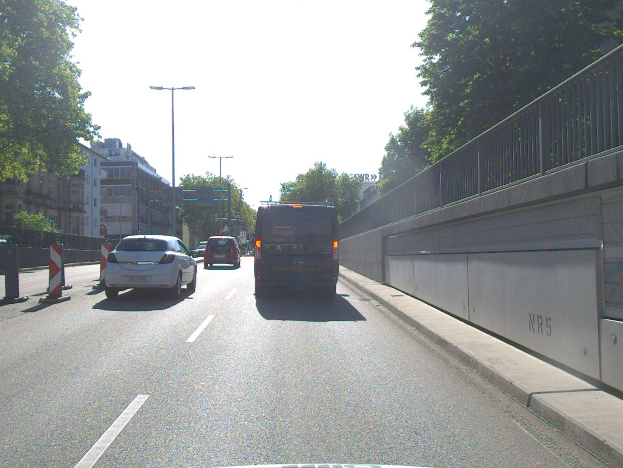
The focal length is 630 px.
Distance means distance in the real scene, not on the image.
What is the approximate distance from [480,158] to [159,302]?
7708 mm

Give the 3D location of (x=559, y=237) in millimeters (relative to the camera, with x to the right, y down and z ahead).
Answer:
(2635, 39, 6743)

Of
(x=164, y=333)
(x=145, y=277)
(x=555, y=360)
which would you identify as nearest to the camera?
(x=555, y=360)

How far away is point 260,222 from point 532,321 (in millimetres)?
8095

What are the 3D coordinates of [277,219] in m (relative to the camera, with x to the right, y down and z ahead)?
(-0.78, -0.31, 14.50)

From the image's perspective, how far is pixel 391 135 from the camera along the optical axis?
5890cm

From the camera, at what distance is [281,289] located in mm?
15266

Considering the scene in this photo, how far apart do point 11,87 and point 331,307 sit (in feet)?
87.1

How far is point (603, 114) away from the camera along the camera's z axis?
6227 mm

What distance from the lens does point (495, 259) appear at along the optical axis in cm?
864

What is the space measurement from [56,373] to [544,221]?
18.5 ft

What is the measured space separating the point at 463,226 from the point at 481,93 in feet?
62.9

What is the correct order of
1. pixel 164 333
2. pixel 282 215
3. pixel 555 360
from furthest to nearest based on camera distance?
pixel 282 215
pixel 164 333
pixel 555 360

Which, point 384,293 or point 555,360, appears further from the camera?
point 384,293

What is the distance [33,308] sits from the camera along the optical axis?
12.4 metres

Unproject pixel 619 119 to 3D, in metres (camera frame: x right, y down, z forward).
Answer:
(2.88, -1.02, 5.94)

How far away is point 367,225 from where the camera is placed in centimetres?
2359

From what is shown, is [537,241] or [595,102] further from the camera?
[537,241]

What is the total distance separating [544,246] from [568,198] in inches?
31.0

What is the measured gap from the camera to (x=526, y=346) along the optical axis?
307 inches

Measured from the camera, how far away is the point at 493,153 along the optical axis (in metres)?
9.51

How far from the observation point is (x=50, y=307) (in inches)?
504

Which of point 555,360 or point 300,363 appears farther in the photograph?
point 300,363
